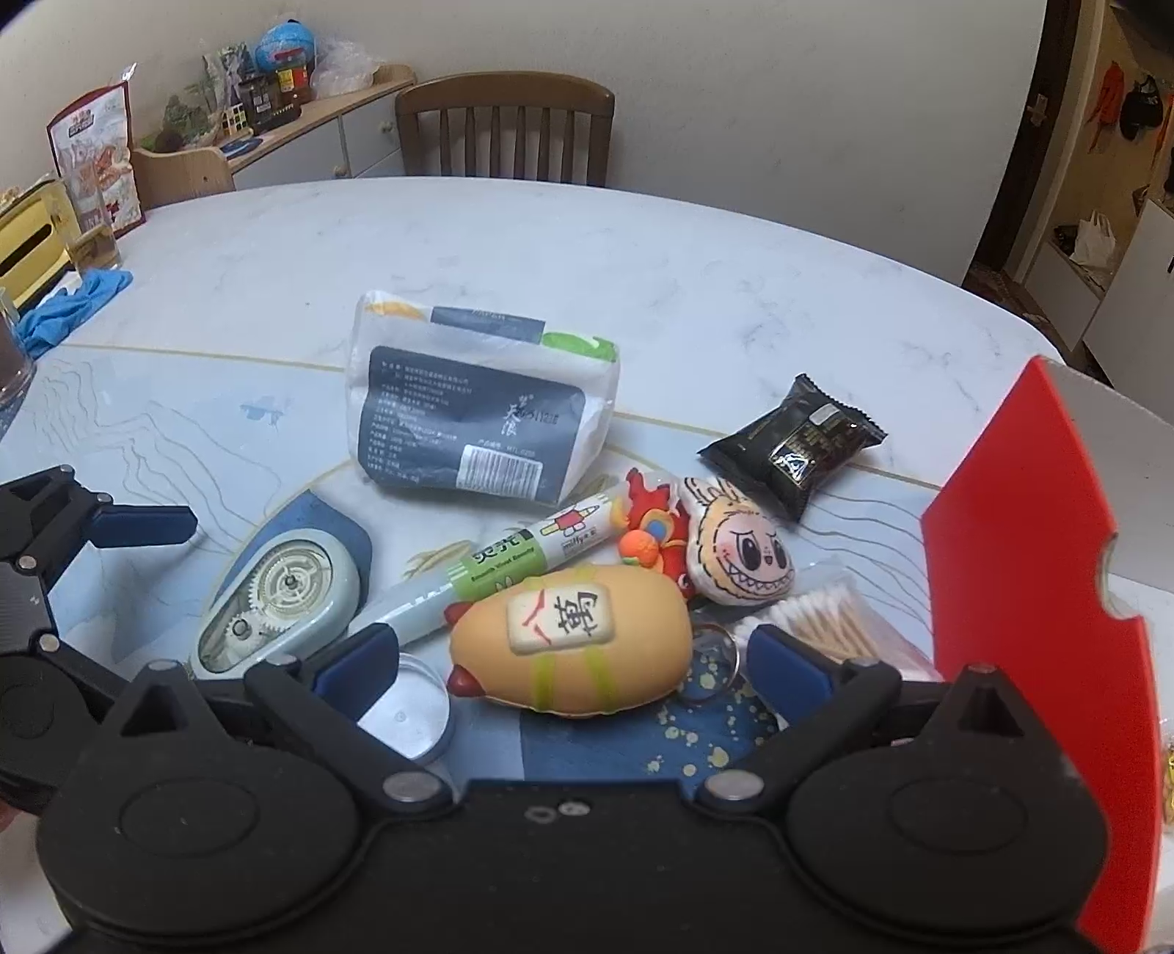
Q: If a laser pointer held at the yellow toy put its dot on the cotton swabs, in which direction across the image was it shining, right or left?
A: right
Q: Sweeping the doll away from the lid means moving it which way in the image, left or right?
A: right
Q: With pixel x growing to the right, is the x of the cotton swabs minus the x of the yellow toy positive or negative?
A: positive
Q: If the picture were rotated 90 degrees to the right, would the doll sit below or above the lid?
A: below
